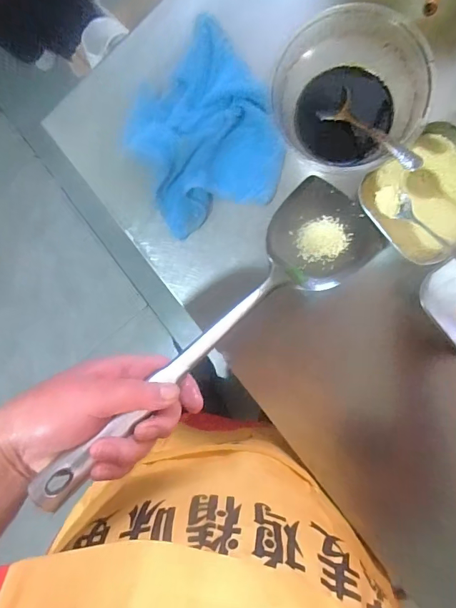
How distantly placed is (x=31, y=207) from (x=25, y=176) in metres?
0.10

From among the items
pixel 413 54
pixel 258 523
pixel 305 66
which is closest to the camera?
pixel 258 523

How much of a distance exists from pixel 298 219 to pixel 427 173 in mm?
142

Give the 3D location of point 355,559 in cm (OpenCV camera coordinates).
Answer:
(9.8, 19.5, 32.6)

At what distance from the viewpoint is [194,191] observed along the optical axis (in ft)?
1.54

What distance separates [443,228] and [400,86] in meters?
0.14

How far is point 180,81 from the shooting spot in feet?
1.56

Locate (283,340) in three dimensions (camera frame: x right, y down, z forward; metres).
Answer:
(0.111, 0.073, 0.865)

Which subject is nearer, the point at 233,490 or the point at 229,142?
the point at 233,490

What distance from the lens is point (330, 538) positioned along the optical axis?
0.32 m

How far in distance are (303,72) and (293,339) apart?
52.5 cm

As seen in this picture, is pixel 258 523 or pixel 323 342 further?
pixel 323 342

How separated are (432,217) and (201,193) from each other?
23.8cm

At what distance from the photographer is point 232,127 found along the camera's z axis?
46.2 centimetres

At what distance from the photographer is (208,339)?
351 millimetres

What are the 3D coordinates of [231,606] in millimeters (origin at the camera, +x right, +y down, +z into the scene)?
(2, 143, 201)

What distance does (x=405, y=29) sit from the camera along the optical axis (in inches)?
15.27

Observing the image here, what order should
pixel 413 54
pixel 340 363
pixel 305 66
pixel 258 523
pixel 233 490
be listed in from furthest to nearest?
pixel 340 363 > pixel 305 66 > pixel 413 54 > pixel 233 490 > pixel 258 523

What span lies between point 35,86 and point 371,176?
1.31m

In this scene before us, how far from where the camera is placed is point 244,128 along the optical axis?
0.46 metres

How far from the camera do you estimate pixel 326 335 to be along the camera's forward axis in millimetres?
835

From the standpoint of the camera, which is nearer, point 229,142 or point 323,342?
point 229,142

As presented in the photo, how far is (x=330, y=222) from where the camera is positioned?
407 millimetres
